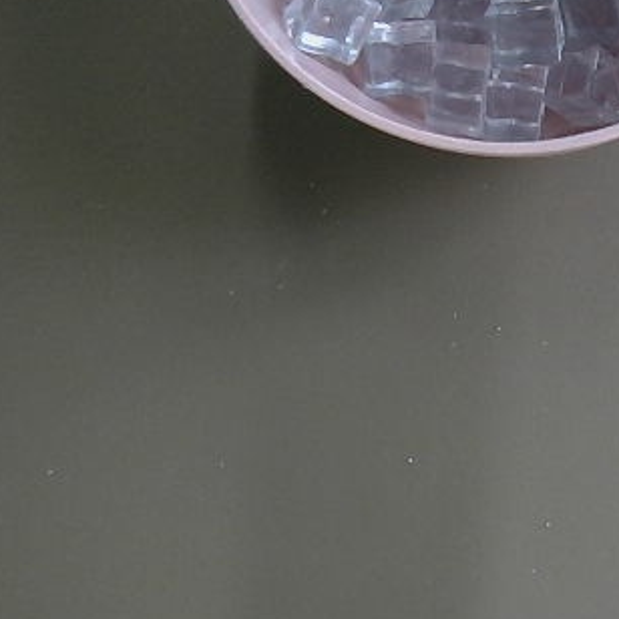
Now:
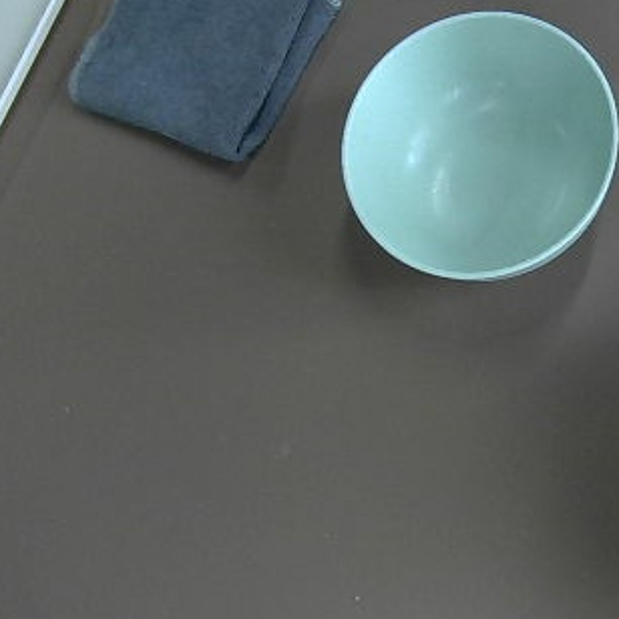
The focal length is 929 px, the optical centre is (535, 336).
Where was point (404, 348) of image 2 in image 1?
out of view
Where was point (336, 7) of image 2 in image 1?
out of view
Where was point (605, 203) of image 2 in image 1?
out of view
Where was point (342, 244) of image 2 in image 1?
out of view
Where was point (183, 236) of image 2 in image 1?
out of view
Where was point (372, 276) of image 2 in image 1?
out of view
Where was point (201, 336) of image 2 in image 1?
out of view
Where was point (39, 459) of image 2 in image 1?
out of view
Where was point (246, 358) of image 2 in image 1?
out of view
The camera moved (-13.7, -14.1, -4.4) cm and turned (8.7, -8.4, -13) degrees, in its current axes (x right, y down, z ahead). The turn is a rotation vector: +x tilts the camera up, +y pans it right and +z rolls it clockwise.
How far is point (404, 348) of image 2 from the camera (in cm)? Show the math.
In image 1: out of view, so can't triangulate
Estimated depth ≈ 48.5 cm
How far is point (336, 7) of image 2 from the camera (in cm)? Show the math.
In image 1: out of view, so can't triangulate
Estimated depth ≈ 52.8 cm
